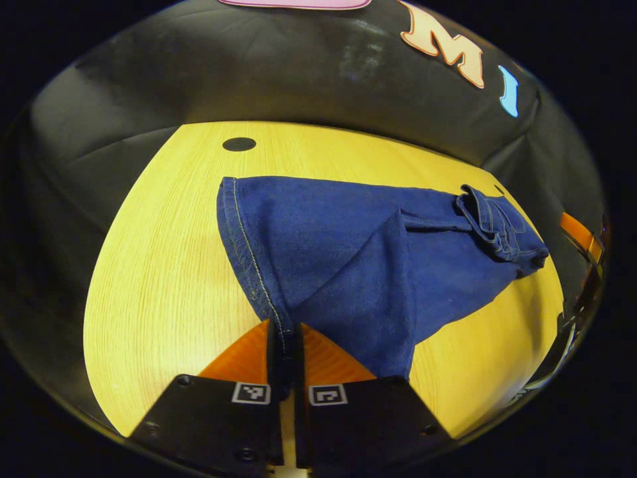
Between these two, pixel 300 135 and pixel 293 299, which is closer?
pixel 293 299

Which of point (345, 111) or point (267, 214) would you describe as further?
point (345, 111)

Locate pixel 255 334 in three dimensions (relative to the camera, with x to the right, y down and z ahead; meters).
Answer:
(-0.036, 0.065, 0.111)

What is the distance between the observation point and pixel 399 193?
264mm

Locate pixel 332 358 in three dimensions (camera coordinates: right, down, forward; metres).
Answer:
(0.009, 0.070, 0.094)

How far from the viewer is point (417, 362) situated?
14.3cm

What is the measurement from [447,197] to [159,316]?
401 millimetres

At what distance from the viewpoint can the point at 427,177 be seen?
367mm

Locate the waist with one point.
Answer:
(497,219)

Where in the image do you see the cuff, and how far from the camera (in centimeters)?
(252,272), 15.5 centimeters

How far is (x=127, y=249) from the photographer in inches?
5.68

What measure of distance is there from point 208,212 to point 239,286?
0.10 metres

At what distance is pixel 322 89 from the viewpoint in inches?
11.81

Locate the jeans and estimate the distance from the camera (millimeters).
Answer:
(371, 265), 180 millimeters

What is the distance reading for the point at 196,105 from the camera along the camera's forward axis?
0.863ft

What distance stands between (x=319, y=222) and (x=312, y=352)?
13.2 cm

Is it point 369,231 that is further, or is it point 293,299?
point 369,231

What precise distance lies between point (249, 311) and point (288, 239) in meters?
0.07

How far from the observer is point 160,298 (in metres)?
0.13

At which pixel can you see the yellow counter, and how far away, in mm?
(159, 279), 139 mm

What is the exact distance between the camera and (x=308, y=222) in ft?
0.64
